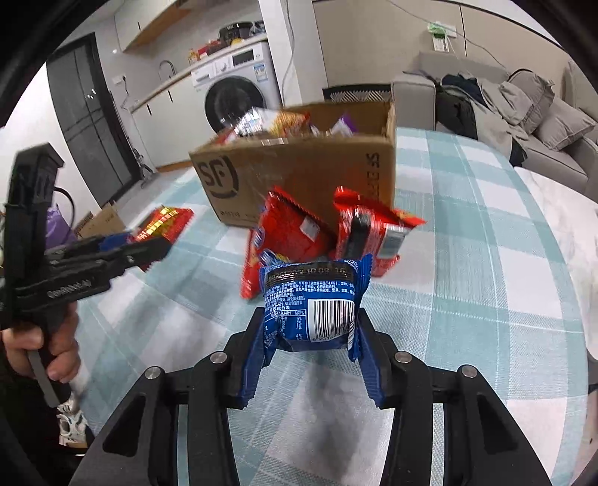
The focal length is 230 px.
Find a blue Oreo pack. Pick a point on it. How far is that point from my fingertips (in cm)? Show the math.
Where the fingertips would meet: pixel (311, 320), depth ≈ 12.9 cm
Blue Oreo pack: pixel (312, 301), depth ≈ 10.5 cm
Forward = object depth - fingertip depth = 10.5 - 12.9 = -2.4 cm
Right of the fingertips ≈ 0.0 cm
Down from the fingertips ≈ -1.6 cm
Straight-line distance = sqrt(forward^2 + right^2 + down^2) = sqrt((-2.4)^2 + 0.0^2 + (-1.6)^2) = 2.9 cm
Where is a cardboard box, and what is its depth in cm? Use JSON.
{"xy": [237, 172], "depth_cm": 19.7}
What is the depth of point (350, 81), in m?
1.38
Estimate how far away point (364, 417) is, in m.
0.11
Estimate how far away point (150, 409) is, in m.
0.04
